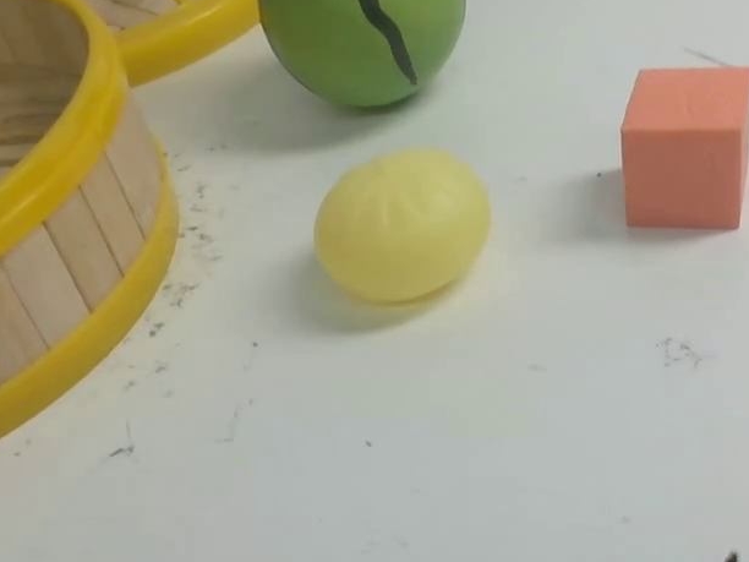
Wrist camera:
Operator: How far should the jaws open to grab the outer yellow bun at pixel (404, 211)? Answer in cm.
Robot: ~5.1 cm
Operator: If I'm looking through this camera, how far away is the outer yellow bun at pixel (404, 211)? Answer in cm.
Robot: ~31.0 cm
